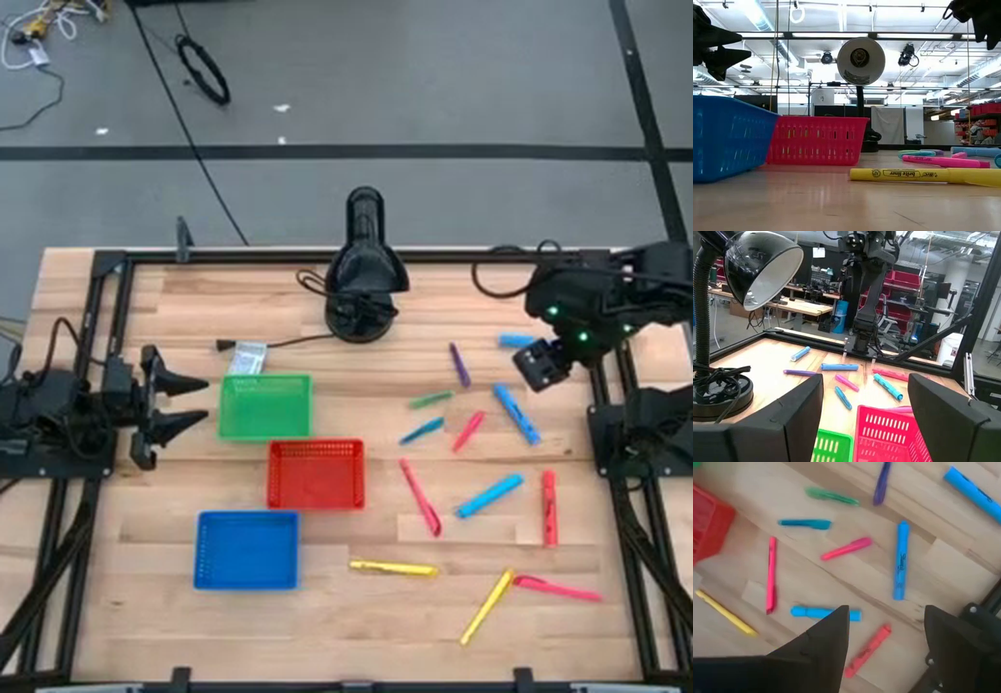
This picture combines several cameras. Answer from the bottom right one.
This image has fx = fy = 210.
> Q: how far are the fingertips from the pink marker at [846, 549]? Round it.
Around 24 cm
